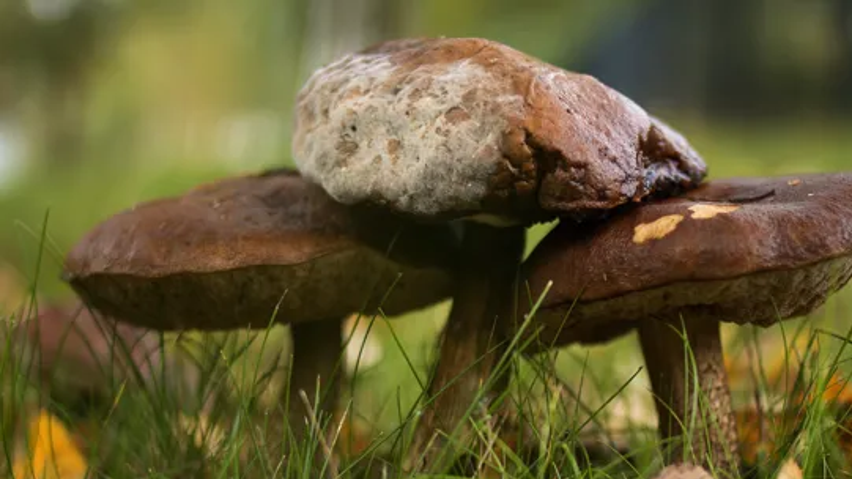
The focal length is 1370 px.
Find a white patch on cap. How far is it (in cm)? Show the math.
Position in the image: (403, 133)
Endpoints: (295, 129), (503, 134)
Span in the image = √((503 − 295)² + (134 − 129)²) = 208 px
Physical span ≈ 5.1 cm
Depth = focal length × physical span / span in the image = 1370 × 5.1 / 208 = 33.6 cm
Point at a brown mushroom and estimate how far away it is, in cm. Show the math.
Position in the image: (479, 174)
Endpoints: (328, 66), (580, 218)
Span in the image = √((580 − 328)² + (218 − 66)²) = 294 px
Physical span ≈ 7.2 cm
Depth = focal length × physical span / span in the image = 1370 × 7.2 / 294 = 33.6 cm
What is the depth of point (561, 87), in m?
0.333
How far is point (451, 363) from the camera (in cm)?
38.4
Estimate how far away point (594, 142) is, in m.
0.329
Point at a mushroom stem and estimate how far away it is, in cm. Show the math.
Position in the image: (471, 336)
Endpoints: (424, 468), (503, 229)
Span in the image = √((503 − 424)² + (468 − 229)²) = 252 px
Physical span ≈ 7.0 cm
Depth = focal length × physical span / span in the image = 1370 × 7.0 / 252 = 38.1 cm
